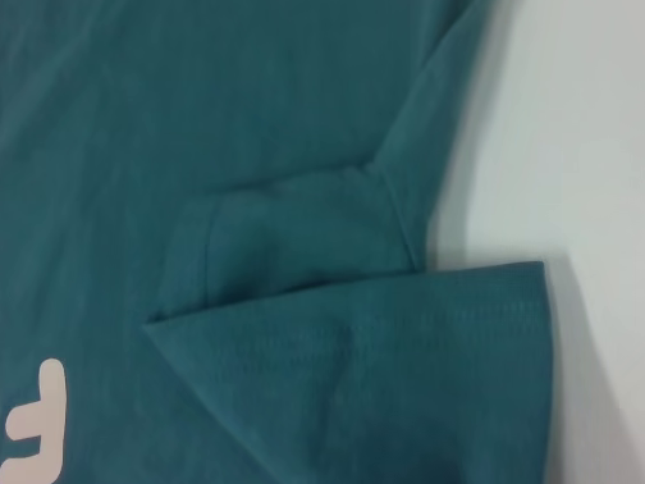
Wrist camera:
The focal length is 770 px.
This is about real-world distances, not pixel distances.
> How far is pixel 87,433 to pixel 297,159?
Best guess: 12.6 cm.
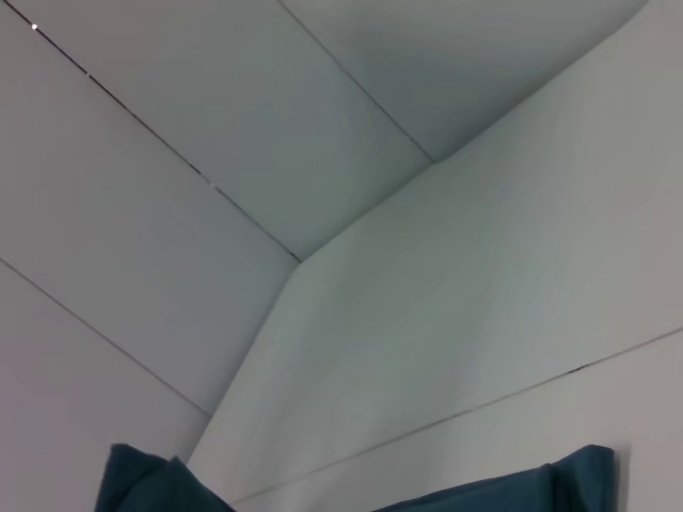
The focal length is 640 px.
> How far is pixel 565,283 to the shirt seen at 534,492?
Best guess: 20.2 cm.
